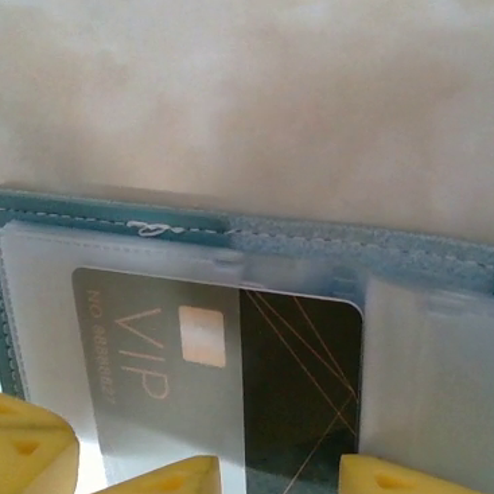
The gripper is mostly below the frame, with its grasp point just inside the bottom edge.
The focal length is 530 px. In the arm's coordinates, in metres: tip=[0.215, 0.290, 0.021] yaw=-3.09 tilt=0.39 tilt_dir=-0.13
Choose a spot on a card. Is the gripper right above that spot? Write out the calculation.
Card: at (242, 376)
Spot straight below the gripper: (292, 460)
Error right in the picture ≈ -0.009 m
Error up in the picture ≈ 0.017 m
Picture right, in the arm's axes = (cos(yaw), sin(yaw)) = (cos(-3.09), sin(-3.09)) = (-0.999, -0.052)
Picture up, in the arm's axes = (-sin(yaw), cos(yaw)) = (0.052, -0.999)
Move = error right * picture right + error up * picture up = -0.009 * (-0.999, -0.052) + 0.017 * (0.052, -0.999) = (0.010, -0.017) m
Goal = tip + move = (0.215, 0.290) + (0.010, -0.017) = (0.225, 0.273) m
Distance to move = sqrt(0.010^2 + (-0.017)^2) = 0.01972 m
Lined up (within 0.02 m)? 0.01972 < 0.02, so yes
